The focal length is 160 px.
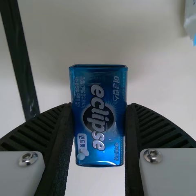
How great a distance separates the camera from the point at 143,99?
0.184 m

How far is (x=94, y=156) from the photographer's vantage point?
0.116m

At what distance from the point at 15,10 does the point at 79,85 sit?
0.124 metres

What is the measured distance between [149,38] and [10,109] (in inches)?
6.87

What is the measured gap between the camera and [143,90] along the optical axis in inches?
7.18

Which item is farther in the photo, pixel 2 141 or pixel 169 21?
pixel 169 21

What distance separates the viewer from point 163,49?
0.566 ft

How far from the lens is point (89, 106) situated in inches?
4.27

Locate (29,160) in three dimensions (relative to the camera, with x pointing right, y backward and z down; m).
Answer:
(-0.026, -0.063, 0.024)

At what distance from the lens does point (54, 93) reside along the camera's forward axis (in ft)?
0.606

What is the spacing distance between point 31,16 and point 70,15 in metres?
0.039

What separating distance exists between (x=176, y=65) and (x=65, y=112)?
0.454 ft

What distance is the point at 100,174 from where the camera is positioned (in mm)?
207

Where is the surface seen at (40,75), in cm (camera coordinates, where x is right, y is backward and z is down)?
(-6.3, -18.1, -2.5)

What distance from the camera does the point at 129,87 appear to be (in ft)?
0.597

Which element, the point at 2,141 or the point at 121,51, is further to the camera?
the point at 121,51

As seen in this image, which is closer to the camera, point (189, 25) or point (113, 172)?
point (189, 25)

